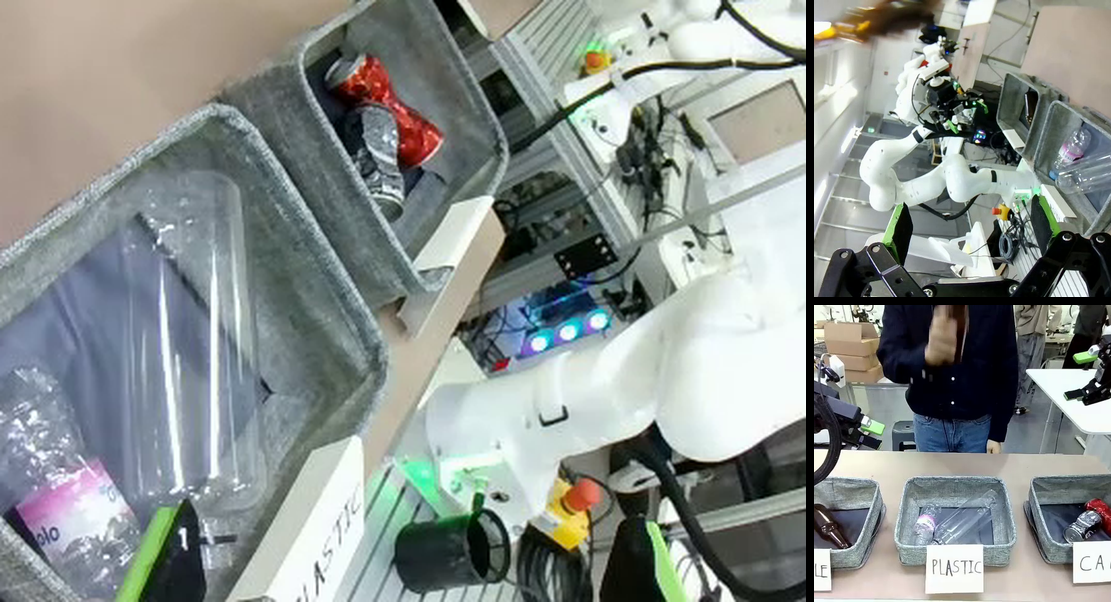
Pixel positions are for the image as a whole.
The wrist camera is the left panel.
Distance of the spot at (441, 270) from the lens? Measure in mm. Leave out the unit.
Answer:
591
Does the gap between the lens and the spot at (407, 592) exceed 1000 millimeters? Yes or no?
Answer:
No
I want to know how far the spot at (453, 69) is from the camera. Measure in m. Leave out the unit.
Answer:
0.676
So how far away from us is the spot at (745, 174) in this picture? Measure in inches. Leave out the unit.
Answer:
60.2
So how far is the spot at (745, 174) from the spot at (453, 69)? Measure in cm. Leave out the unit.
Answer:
111.0
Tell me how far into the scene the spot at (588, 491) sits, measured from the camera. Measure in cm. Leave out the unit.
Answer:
90.9
